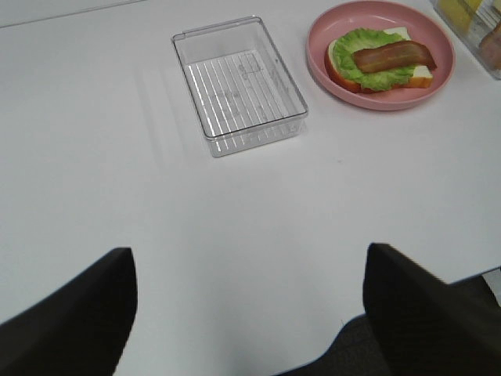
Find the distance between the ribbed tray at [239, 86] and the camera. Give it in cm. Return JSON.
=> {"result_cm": 55.6}
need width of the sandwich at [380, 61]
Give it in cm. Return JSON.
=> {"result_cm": 15.0}
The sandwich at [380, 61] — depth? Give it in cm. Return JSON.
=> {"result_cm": 53.6}
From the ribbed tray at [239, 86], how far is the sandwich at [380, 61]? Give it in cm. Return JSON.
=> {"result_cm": 19.8}
